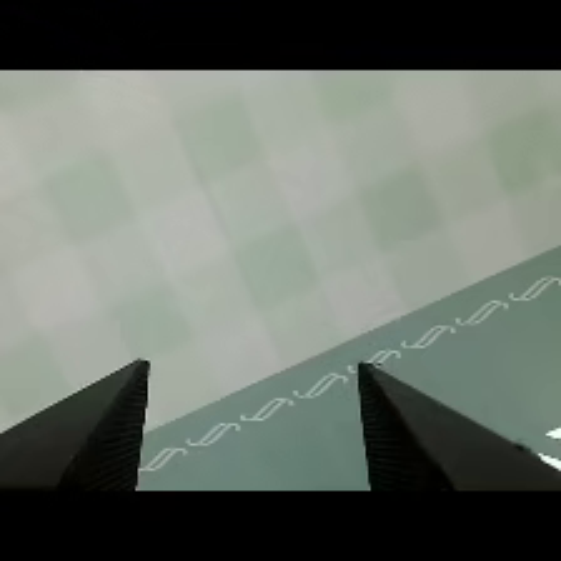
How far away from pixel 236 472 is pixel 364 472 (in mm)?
77

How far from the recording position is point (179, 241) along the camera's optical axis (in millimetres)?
336

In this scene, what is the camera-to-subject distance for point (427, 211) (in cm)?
34.3

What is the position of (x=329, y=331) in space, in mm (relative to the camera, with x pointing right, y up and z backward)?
(39, -24, -349)

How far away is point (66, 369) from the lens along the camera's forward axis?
342 mm

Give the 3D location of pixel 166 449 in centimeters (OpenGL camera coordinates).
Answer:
(-5.6, -9.4, -35.3)

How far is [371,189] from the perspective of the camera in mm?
339

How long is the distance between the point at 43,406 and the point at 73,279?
0.252 ft

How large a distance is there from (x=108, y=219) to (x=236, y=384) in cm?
11.8

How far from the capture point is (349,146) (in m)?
0.335

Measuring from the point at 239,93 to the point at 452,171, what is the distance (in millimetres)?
127

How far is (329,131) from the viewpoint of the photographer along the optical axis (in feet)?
1.093

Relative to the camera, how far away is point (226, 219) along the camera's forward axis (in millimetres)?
336

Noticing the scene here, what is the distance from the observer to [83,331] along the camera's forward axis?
0.340 meters

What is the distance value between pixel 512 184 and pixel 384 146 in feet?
0.254

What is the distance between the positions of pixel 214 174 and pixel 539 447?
256 mm

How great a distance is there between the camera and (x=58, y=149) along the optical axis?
325 mm

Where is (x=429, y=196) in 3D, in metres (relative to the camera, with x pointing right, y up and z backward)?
(0.095, 0.053, -0.342)
